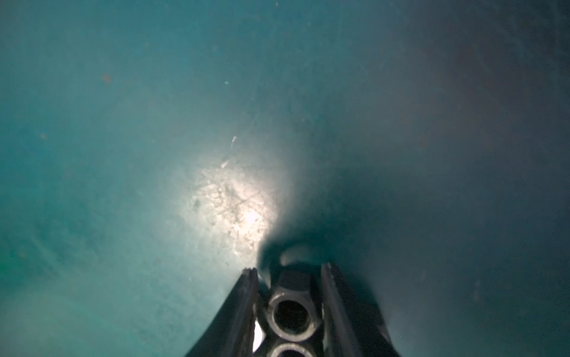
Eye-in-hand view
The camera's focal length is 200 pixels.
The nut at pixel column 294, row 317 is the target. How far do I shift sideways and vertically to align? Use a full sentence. For the TCP to aim directly at the nut at pixel column 294, row 317, the required in-plane correction is 4 mm right and 3 mm down.
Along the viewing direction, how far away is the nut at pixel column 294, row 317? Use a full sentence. The camera is separated from the nut at pixel column 294, row 317 by 87 mm.
